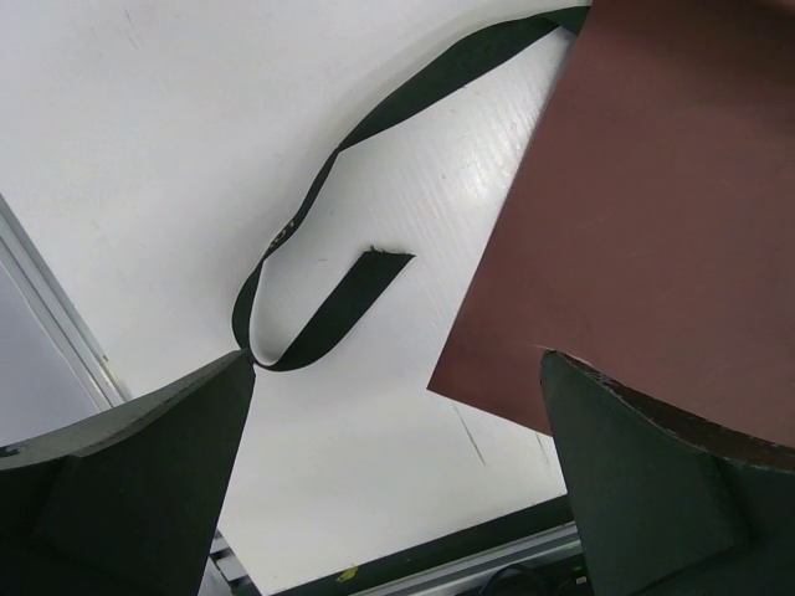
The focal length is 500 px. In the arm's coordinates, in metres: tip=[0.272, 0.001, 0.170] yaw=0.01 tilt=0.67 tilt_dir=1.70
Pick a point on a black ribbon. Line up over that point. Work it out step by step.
Black ribbon: at (495, 44)
Going straight down, the gripper lands at: (403, 267)
Error right in the image ≈ 0.048 m
Error up in the image ≈ 0.122 m
Image right, in the arm's axes = (cos(yaw), sin(yaw)) = (cos(0.01), sin(0.01)) = (1.000, 0.010)
Image up, in the arm's axes = (-sin(yaw), cos(yaw)) = (-0.010, 1.000)
Move = error right × image right + error up × image up = 0.048 × (1.000, 0.010) + 0.122 × (-0.010, 1.000) = (0.047, 0.122) m
New position = tip + move = (0.272, 0.001) + (0.047, 0.122) = (0.319, 0.123) m
Length of the move = √(0.047² + 0.122²) = 0.131 m
Lined up to begin with (within 0.02 m)? 0.131 ≥ 0.02, so no
